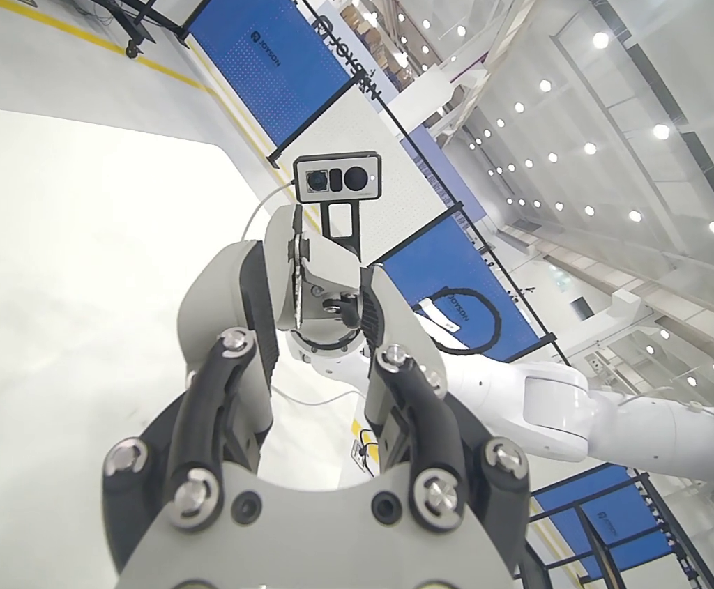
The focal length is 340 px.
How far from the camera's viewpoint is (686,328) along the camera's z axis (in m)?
4.83

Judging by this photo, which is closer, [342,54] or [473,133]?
[342,54]

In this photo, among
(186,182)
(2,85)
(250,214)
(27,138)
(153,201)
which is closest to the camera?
(27,138)

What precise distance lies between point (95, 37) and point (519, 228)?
7350 millimetres

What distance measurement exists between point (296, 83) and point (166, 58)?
107.6 centimetres

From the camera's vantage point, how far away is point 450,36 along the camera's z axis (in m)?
5.75

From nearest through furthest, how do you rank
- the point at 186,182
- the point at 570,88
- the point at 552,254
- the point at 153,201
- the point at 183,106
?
the point at 153,201 → the point at 186,182 → the point at 183,106 → the point at 570,88 → the point at 552,254

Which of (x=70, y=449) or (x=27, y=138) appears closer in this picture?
(x=70, y=449)

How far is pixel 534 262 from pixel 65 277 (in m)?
6.85

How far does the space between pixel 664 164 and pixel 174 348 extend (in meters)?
5.95

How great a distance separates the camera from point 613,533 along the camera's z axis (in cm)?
358.2

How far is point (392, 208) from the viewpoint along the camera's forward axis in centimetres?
310.3

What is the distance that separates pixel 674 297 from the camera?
495.2 cm

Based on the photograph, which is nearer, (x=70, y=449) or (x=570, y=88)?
(x=70, y=449)

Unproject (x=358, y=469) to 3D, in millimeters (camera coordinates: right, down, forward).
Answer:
(8, 914, 1777)

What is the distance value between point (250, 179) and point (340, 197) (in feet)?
8.33

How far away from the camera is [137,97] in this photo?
174.4cm

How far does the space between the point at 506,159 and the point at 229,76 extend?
5.72m

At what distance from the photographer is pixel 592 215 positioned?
6.01 m

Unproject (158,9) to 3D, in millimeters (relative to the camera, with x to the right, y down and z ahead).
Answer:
(-1655, -2401, 2414)

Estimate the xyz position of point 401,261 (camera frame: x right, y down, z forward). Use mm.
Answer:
(423, -324, 3261)

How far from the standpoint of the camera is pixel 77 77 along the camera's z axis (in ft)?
4.56

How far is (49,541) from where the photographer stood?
18.3 centimetres
